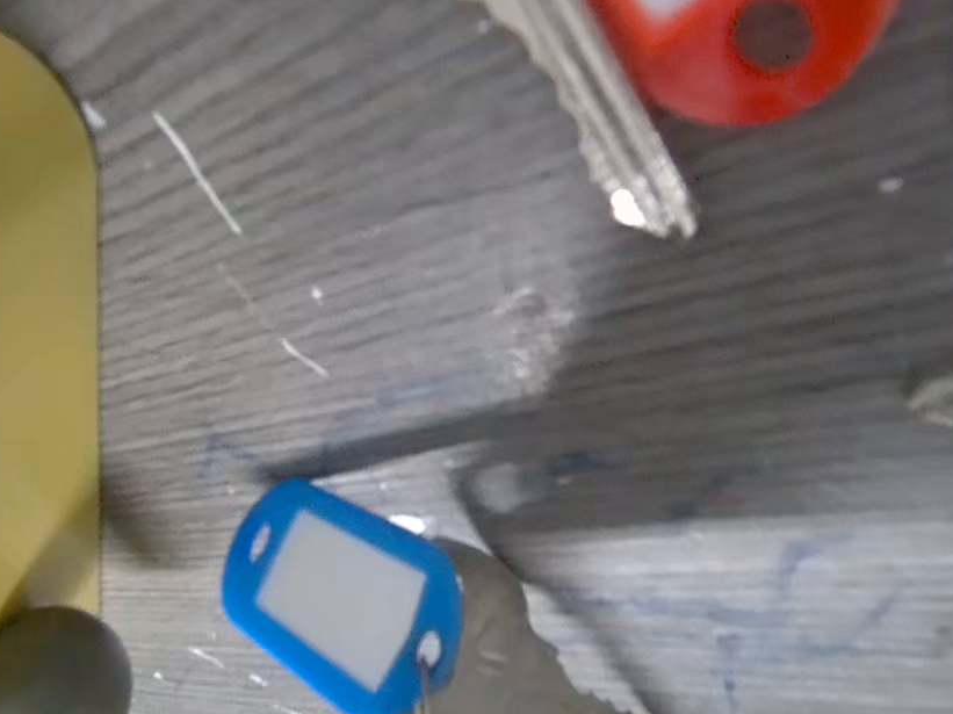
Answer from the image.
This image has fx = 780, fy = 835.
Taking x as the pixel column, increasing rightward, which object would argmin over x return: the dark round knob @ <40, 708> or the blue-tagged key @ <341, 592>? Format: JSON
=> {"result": "the dark round knob"}
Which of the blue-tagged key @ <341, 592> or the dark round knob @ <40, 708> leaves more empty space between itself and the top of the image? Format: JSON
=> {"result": "the dark round knob"}
